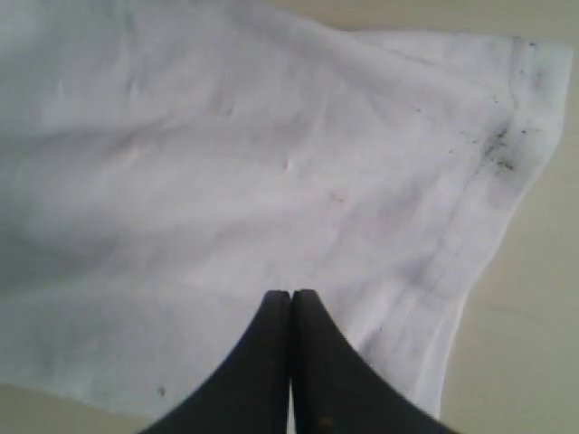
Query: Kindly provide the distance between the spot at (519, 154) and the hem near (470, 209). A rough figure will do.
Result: 29 mm
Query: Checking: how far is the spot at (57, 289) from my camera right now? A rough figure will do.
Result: 207 mm
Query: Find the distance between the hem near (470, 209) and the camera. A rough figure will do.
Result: 183 mm
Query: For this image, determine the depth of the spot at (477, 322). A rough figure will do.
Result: 180 mm
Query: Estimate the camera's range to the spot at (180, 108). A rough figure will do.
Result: 201 mm
